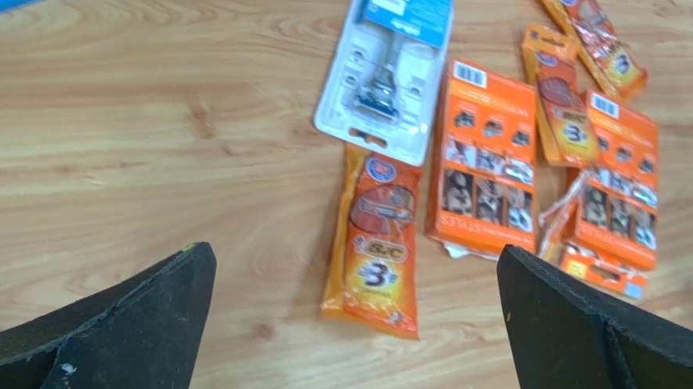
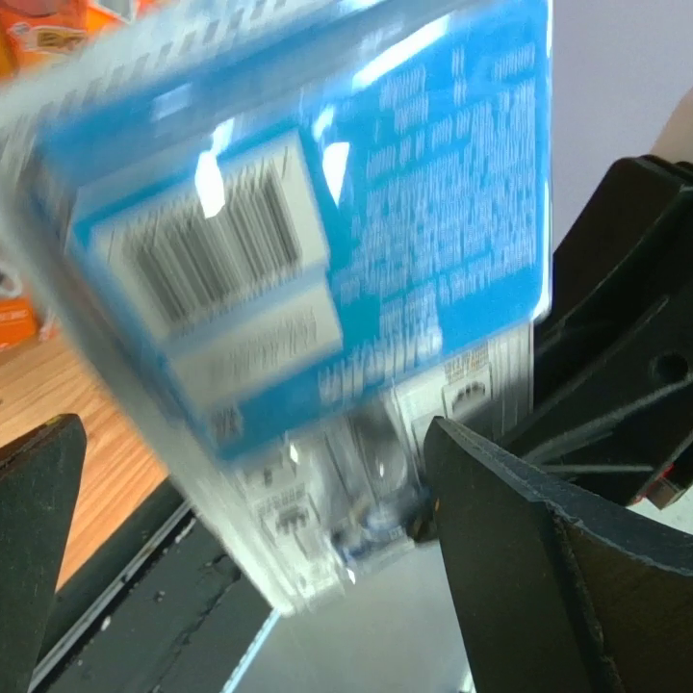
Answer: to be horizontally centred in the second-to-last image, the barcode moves left.
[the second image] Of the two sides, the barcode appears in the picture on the left.
